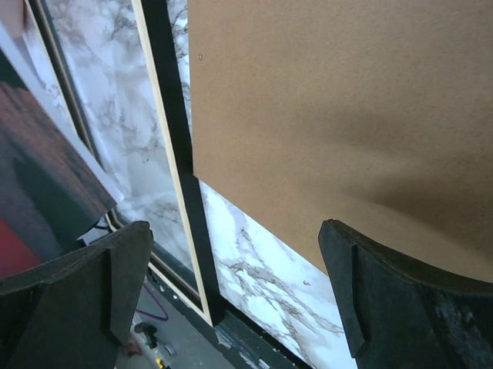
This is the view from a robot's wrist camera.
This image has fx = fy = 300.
> what sideways move puts the gripper in line with the backing board at (346, 115)? A rough figure will do.
0.06 m right.
> The backing board at (346, 115) — how far ahead of the fingertips along the approach axis? A rough figure will do.
0.05 m.
